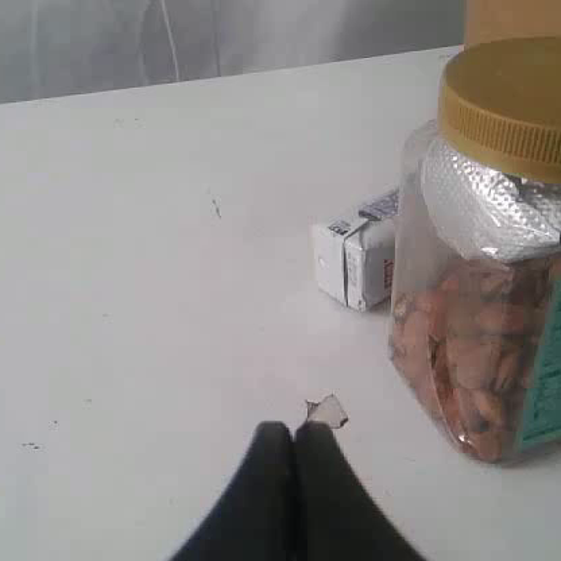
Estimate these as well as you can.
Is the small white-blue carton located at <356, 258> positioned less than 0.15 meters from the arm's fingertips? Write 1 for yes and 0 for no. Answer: 0
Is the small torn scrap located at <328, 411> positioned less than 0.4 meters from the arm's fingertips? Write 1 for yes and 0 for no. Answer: 1
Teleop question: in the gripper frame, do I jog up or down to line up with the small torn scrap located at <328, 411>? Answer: down
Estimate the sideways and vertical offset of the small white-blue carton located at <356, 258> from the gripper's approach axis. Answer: 0.037 meters right; 0.034 meters down
